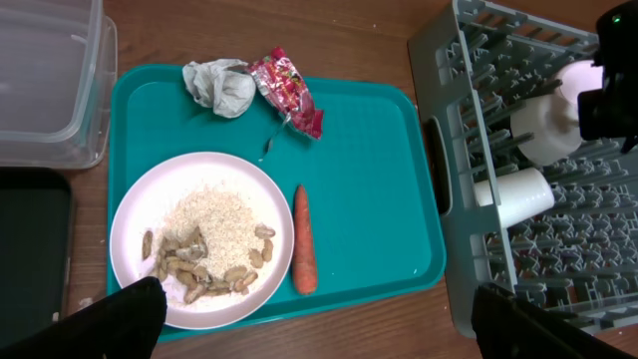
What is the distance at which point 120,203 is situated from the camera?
0.337 meters

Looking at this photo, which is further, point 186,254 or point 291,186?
point 291,186

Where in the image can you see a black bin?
(29, 248)

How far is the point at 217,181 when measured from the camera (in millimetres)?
375

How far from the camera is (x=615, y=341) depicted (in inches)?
22.08

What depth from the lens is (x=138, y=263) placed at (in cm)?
32.3

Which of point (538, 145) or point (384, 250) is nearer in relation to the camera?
point (384, 250)

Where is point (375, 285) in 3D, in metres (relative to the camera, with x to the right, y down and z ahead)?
(0.072, 0.138, 0.423)

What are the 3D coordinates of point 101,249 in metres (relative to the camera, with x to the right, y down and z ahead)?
(-0.222, 0.071, 0.326)

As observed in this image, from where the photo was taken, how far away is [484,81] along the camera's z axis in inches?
22.21

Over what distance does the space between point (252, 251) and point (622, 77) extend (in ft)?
1.468

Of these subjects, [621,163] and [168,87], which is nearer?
[168,87]

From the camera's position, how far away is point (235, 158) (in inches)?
14.79

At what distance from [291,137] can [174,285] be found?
225 mm

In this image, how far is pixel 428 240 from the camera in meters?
0.472

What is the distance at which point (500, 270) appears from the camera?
15.75 inches

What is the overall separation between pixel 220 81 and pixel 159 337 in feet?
0.884

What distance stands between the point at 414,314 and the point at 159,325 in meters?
0.408
